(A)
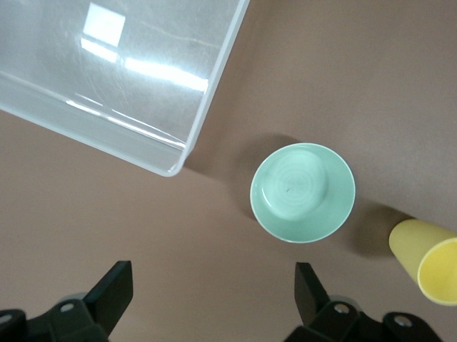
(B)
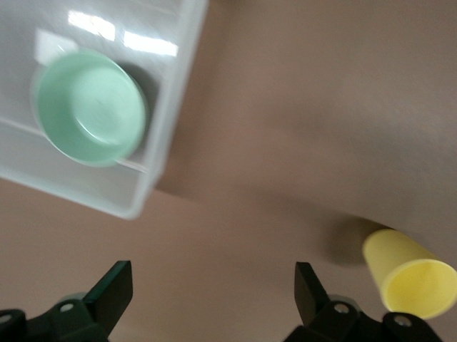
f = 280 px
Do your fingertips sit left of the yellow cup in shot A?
Yes
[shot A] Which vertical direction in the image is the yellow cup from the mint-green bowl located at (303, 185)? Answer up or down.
Down
